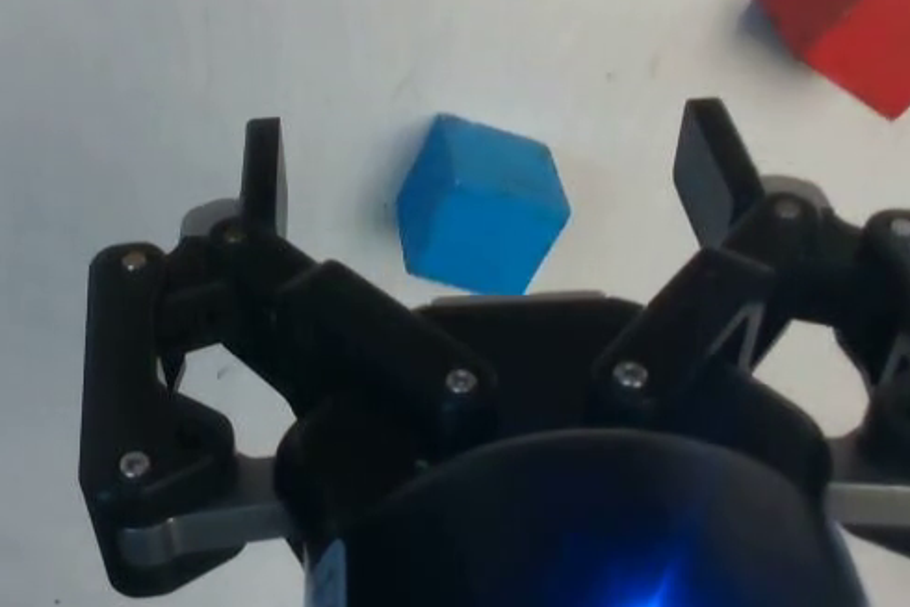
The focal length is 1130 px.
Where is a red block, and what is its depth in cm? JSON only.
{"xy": [851, 2], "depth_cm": 38.3}
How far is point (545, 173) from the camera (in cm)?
45.0
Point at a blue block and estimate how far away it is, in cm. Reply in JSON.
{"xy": [480, 205], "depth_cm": 42.6}
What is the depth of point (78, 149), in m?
0.46
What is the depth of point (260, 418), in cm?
56.9
